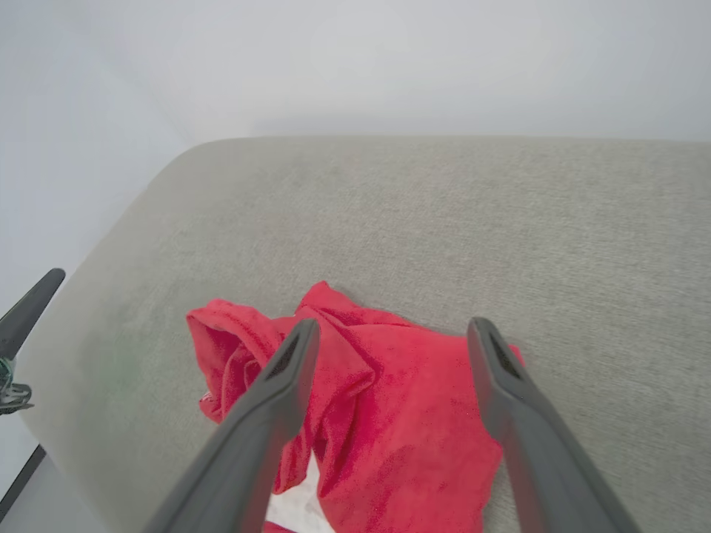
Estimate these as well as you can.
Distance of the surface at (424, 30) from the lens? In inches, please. approx. 17.3 inches
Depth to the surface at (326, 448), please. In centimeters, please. approx. 18.1 centimeters
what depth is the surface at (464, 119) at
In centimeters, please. approx. 51.1 centimeters
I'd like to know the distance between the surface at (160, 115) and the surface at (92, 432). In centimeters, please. approx. 76.5 centimeters
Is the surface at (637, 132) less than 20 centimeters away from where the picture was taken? no
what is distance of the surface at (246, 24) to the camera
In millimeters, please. approx. 552 millimeters
